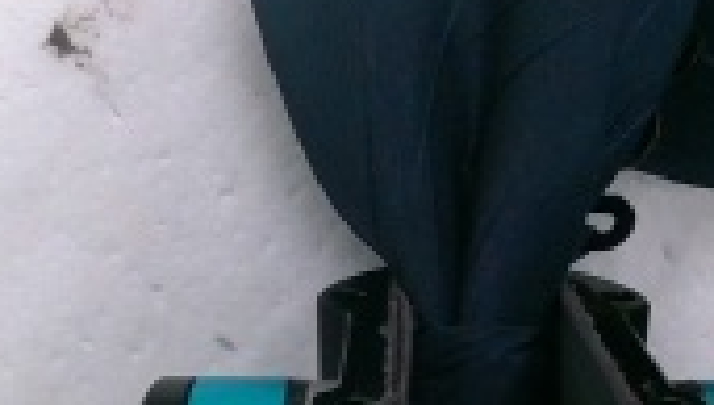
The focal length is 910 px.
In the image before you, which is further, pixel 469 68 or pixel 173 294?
pixel 173 294

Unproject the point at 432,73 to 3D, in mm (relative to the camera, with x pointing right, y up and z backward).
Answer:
(7, 12, -89)

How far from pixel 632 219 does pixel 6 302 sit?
0.261 ft

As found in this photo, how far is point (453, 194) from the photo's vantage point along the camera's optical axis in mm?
88

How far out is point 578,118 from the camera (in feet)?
0.28

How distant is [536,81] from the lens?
0.280 ft

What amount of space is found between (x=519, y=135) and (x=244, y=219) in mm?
43

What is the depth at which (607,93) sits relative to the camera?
0.09m

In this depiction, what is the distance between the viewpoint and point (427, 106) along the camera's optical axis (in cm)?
8.8

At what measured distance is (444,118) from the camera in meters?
0.09

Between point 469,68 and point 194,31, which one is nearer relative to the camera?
point 469,68

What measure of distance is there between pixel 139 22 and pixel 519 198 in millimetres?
61

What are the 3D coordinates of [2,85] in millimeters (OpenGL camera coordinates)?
(-46, 15, -121)

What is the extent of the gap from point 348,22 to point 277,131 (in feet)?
0.10

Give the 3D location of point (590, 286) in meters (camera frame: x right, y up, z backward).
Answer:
(0.023, -0.008, -0.087)

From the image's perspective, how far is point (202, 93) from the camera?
119 millimetres

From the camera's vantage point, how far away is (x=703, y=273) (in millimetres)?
110

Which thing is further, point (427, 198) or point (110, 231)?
point (110, 231)

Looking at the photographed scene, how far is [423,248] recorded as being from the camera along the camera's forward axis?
87mm

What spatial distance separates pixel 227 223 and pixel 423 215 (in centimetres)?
3.7

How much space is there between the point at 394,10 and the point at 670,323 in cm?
5.2
